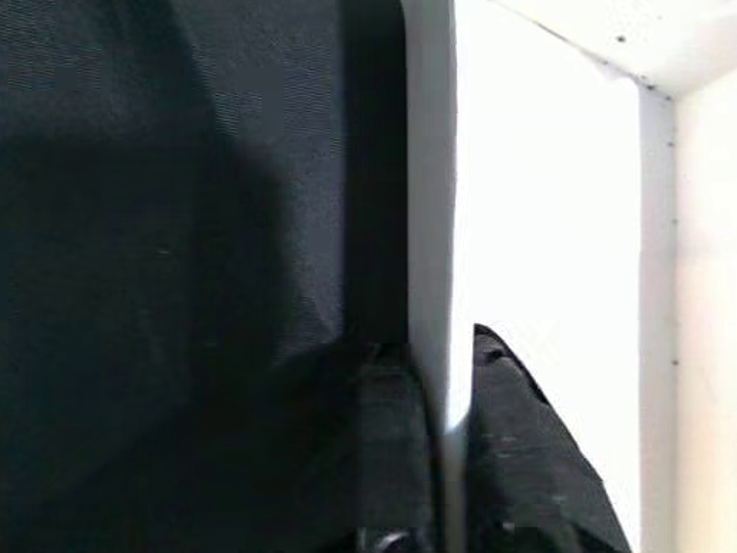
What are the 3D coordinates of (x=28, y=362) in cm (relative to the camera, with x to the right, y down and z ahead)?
(-5.1, 1.3, 8.7)

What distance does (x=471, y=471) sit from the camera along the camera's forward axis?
0.216ft

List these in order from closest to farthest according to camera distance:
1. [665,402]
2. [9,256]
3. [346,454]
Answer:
[346,454], [9,256], [665,402]

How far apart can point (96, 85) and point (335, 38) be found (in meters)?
0.043

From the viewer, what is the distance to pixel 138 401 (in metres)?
0.092

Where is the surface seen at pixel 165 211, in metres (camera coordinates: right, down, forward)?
(-0.033, -0.010, 0.095)

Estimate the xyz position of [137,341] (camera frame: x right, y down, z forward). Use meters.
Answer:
(-0.037, 0.010, 0.092)

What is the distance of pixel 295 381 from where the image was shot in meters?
0.100

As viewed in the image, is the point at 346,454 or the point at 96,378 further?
the point at 96,378

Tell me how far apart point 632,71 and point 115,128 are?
0.783ft

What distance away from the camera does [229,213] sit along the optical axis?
0.099m

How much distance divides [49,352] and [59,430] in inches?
0.47

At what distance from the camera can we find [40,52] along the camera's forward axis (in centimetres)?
9.1

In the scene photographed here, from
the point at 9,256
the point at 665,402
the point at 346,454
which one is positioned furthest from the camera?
the point at 665,402

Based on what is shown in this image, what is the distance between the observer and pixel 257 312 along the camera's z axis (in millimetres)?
100

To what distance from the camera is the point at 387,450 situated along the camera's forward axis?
2.50 inches

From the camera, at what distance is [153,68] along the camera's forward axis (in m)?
0.097

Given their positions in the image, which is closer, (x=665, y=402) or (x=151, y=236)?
(x=151, y=236)

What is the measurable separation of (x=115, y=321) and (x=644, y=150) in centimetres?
24.7

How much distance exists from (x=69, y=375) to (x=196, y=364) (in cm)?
1.9

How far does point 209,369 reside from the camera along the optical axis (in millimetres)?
96

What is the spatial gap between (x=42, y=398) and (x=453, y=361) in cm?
6.2
